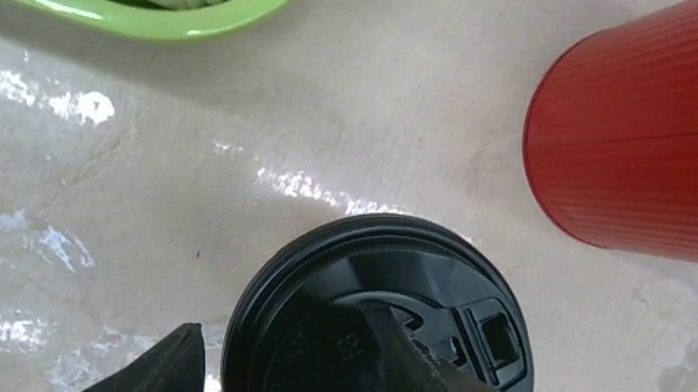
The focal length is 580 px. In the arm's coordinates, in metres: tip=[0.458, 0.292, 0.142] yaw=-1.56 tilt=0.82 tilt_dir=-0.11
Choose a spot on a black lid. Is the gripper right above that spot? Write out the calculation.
Black lid: pixel (302, 383)
Going straight down, the gripper lands at: (292, 335)
Gap right in the image ≈ 0.003 m
Gap up in the image ≈ -0.014 m
Image right, in the arm's axes = (cos(yaw), sin(yaw)) = (cos(-1.56), sin(-1.56)) = (0.011, -1.000)
Image up, in the arm's axes = (-sin(yaw), cos(yaw)) = (1.000, 0.011)
Move = gap right * image right + gap up * image up = 0.003 * (0.011, -1.000) + (-0.014) * (1.000, 0.011) = (-0.014, -0.003) m
Goal = tip + move = (0.458, 0.292) + (-0.014, -0.003) = (0.444, 0.289) m
Distance to move = sqrt((-0.014)^2 + (-0.003)^2) = 0.014 m
Lined up (within 0.02 m)? 0.014 < 0.02, so yes
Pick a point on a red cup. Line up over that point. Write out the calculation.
Red cup: pixel (641, 126)
Going straight down, the gripper lands at: (292, 335)
Gap right in the image ≈ 0.125 m
Gap up in the image ≈ 0.063 m
Image right, in the arm's axes = (cos(yaw), sin(yaw)) = (cos(-1.56), sin(-1.56)) = (0.011, -1.000)
Image up, in the arm's axes = (-sin(yaw), cos(yaw)) = (1.000, 0.011)
Move = gap right * image right + gap up * image up = 0.125 * (0.011, -1.000) + 0.063 * (1.000, 0.011) = (0.064, -0.124) m
Goal = tip + move = (0.458, 0.292) + (0.064, -0.124) = (0.522, 0.168) m
Distance to move = sqrt(0.064^2 + (-0.124)^2) = 0.140 m
Lined up to begin with (within 0.02 m)? 0.140 >= 0.02, so no
